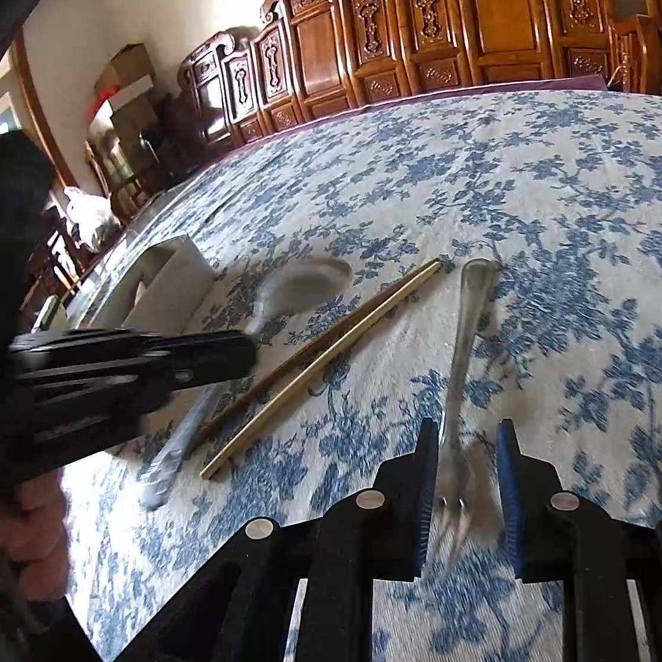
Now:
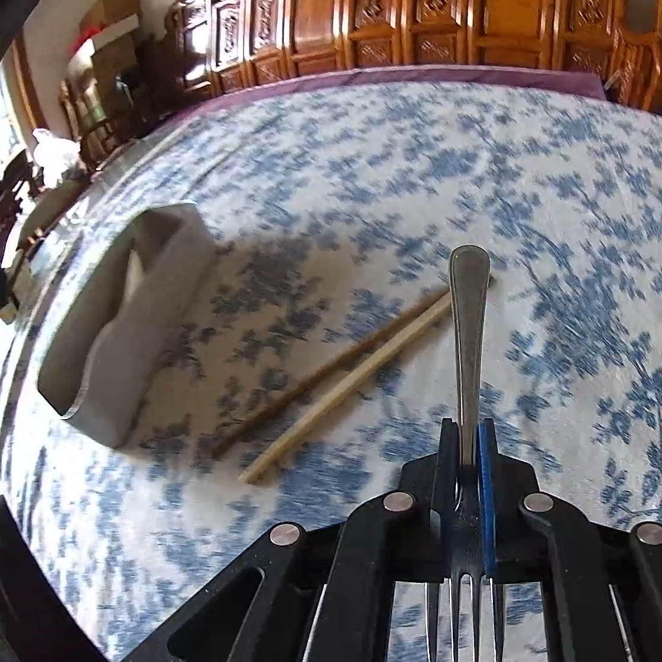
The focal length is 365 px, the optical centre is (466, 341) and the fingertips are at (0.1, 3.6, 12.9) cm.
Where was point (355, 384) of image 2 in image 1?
[303, 381]
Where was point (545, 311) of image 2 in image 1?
[507, 289]
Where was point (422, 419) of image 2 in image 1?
[363, 412]
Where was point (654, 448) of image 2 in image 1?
[641, 435]
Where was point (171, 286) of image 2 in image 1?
[167, 310]
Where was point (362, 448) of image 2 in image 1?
[303, 444]
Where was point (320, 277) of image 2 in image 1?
[293, 287]
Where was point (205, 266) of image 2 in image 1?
[203, 292]
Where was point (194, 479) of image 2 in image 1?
[169, 477]
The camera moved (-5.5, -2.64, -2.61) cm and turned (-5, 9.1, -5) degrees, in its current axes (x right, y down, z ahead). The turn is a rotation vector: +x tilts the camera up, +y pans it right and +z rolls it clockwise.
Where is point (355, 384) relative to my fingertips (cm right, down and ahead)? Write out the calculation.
Same point in image 1: (303, 381)
Lens distortion: small
With the camera's turn undone = (303, 381) rotated by (5, -9.1, 5) degrees = (227, 333)
Parallax in x = 227 - 355 = -128 px
Pixels from centre = 227 - 466 = -239 px
Depth = (focal length * move right - pixels from centre * move ahead) / parallax = (365 * (-5.5) - (-239) * (-2.61)) / (-128) = (-2007.5 - 623.79) / (-128) = -2631.29 / (-128) = 20.6 cm
Right of the camera: about -6.5 cm
Down from the camera: about 2.5 cm
From the fingertips = (right, down, depth) - fingertips = (-6.5, 2.5, 20.6) - (0.1, 3.6, 12.9) = (-6.6, -1.1, 7.7) cm
Is that point where the fingertips would close? no
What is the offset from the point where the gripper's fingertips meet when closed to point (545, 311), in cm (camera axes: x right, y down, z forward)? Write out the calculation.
Same point in image 1: (507, 289)
Lens distortion: small
With the camera's turn undone = (507, 289) rotated by (5, -9.1, 5) degrees = (455, 258)
Parallax in x = 455 - 545 = -90 px
Pixels from centre = 455 - 466 = -11 px
Depth = (focal length * move right - pixels from centre * move ahead) / parallax = (365 * (-5.5) - (-11) * (-2.61)) / (-90) = (-2007.5 - 28.71) / (-90) = -2036.21 / (-90) = 22.6 cm
Right of the camera = (x - centre x) * depth / focal length = (545 - 466) * 22.6 / 365 = 4.9 cm
Down from the camera = (y - centre y) * depth / focal length = (311 - 341) * 22.6 / 365 = -1.9 cm
From the fingertips = (right, down, depth) - fingertips = (4.9, -1.9, 22.6) - (0.1, 3.6, 12.9) = (4.8, -5.5, 9.7) cm
Is that point where the fingertips would close? no
